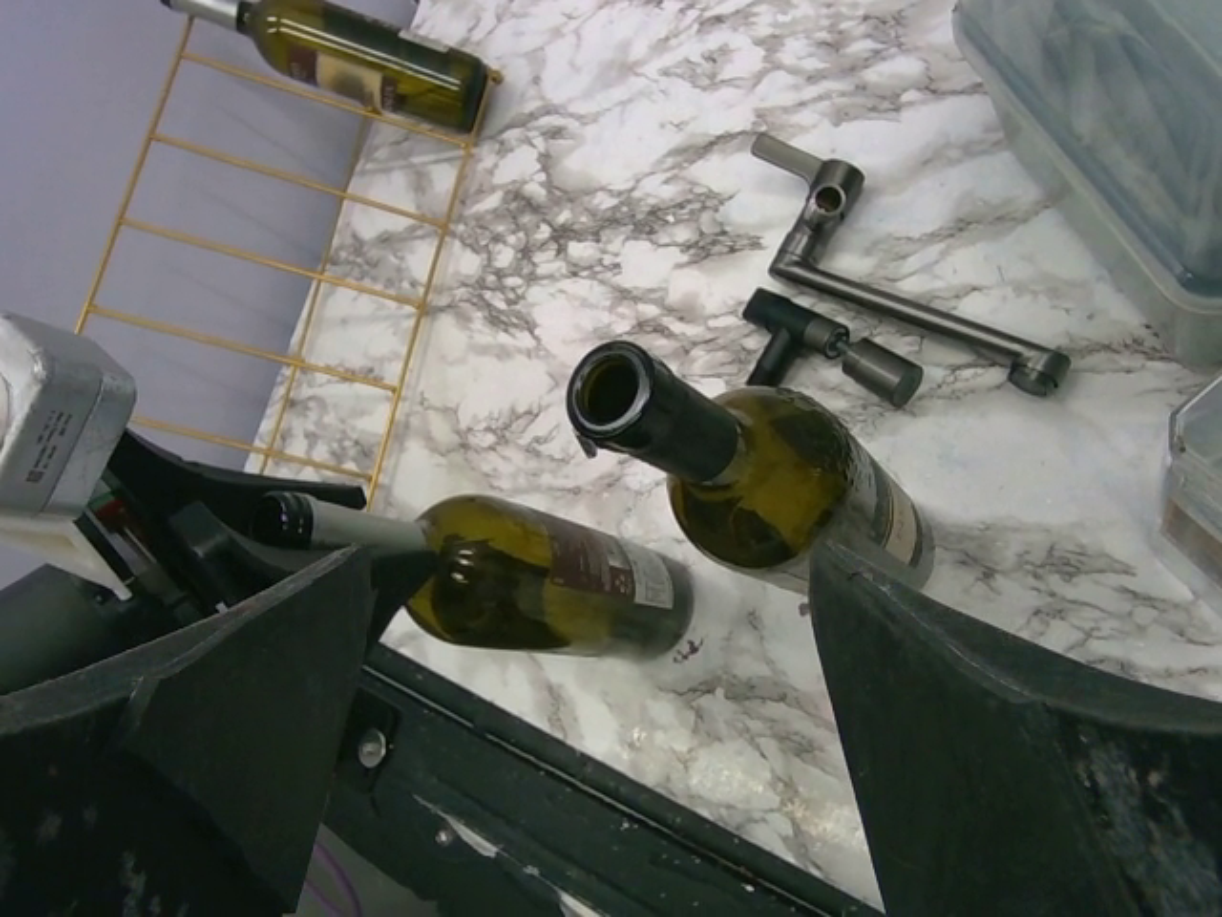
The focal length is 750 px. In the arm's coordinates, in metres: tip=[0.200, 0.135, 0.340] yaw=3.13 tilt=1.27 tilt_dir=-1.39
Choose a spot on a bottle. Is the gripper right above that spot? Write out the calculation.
Bottle: pixel (774, 482)
Going straight down, the gripper lands at: (924, 666)
Offset right in the picture ~ -0.003 m
Offset up in the picture ~ 0.049 m
Picture right, in the arm's axes = (cos(yaw), sin(yaw)) = (cos(3.13), sin(3.13)) = (-1.000, 0.012)
Picture up, in the arm's axes = (-sin(yaw), cos(yaw)) = (-0.012, -1.000)
Move = offset right * picture right + offset up * picture up = -0.003 * (-1.000, 0.012) + 0.049 * (-0.012, -1.000) = (0.002, -0.049) m
Target = tip + move = (0.200, 0.135) + (0.002, -0.049) = (0.202, 0.086) m
Length of the move = sqrt(0.002**2 + (-0.049)**2) = 0.049 m
Lined up (within 0.02 m)? 0.049 >= 0.02, so no
